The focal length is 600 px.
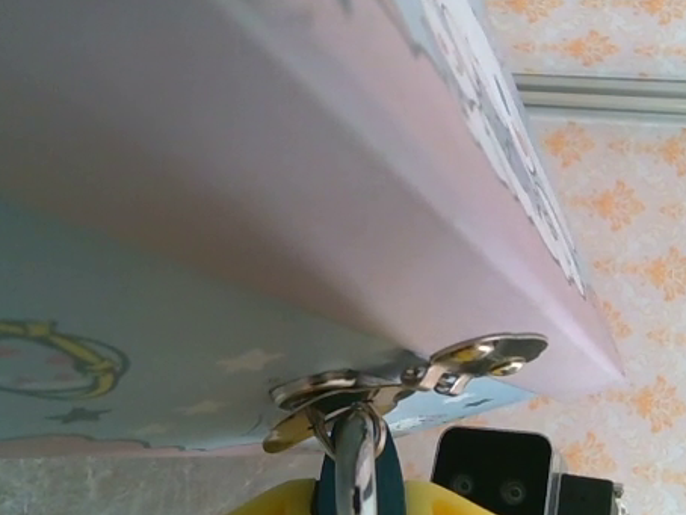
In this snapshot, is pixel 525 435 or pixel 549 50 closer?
pixel 525 435

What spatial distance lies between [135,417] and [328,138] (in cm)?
5.1

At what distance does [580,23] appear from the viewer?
2.011ft

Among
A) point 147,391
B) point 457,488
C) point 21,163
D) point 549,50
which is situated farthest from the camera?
point 549,50

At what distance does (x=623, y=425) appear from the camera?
0.605 m

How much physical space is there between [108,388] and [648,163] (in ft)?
2.381

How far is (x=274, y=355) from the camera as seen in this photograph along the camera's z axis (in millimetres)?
63

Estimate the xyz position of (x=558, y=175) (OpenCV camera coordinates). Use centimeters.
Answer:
(25.2, -9.5, 69.8)

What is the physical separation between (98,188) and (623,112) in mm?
747

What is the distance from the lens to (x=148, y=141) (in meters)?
0.034

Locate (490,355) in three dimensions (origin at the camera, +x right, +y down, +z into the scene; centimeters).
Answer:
(1.9, 1.3, 7.5)

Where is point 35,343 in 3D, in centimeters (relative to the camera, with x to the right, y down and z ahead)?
(-2.7, 0.7, 5.1)

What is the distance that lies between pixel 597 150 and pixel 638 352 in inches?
9.38

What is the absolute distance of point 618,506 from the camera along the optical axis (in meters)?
0.189

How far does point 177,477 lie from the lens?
251 mm

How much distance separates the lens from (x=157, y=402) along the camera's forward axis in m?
0.069

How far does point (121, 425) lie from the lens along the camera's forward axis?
0.242 feet

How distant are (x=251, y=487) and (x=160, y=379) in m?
0.288

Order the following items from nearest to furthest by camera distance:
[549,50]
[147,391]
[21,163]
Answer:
[21,163], [147,391], [549,50]

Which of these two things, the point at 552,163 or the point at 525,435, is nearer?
the point at 525,435

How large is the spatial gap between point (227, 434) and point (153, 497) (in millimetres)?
173

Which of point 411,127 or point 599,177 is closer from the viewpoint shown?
point 411,127

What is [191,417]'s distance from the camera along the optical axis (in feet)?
0.253
